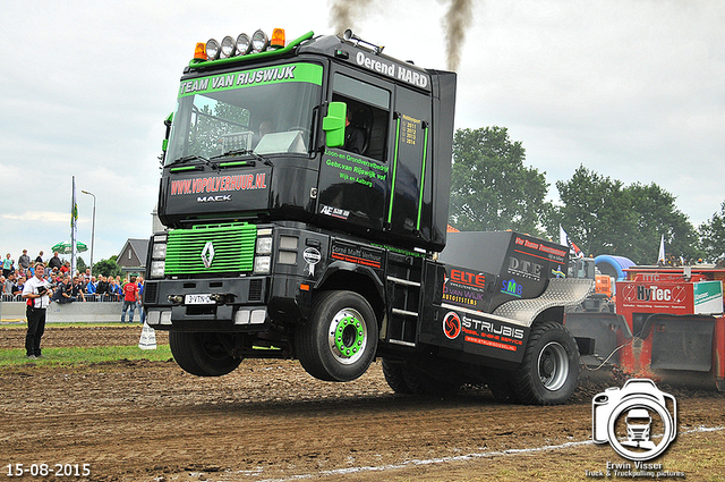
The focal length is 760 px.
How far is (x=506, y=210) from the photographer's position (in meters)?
58.4

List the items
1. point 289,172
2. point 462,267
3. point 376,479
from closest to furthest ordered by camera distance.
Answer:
1. point 376,479
2. point 289,172
3. point 462,267

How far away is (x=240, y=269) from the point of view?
7.43m

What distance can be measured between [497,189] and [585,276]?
1450 inches

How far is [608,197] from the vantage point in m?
70.5

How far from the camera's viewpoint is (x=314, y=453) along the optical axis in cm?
608

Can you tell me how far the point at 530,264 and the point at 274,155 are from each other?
15.3ft

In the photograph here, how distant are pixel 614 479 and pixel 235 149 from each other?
478cm

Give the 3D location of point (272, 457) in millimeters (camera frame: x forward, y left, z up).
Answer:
(5859, 693, -1664)

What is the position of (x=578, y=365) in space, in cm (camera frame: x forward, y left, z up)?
(1023, -290, -167)

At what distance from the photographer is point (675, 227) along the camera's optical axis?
253 ft

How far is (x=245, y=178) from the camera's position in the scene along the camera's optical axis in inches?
300

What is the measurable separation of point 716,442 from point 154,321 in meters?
5.60

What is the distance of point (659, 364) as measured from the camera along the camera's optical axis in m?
11.7

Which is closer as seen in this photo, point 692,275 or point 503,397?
point 503,397

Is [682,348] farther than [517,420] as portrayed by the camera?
Yes

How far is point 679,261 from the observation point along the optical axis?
16.0m

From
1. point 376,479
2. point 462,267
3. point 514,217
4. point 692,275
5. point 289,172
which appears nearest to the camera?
point 376,479

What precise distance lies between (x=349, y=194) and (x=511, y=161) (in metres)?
54.5

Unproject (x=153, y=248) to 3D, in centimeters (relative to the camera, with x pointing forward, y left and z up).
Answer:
(815, 223, -8)

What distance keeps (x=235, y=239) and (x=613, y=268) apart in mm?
25525

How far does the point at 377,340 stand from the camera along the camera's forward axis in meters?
7.97

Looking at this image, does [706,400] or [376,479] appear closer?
[376,479]
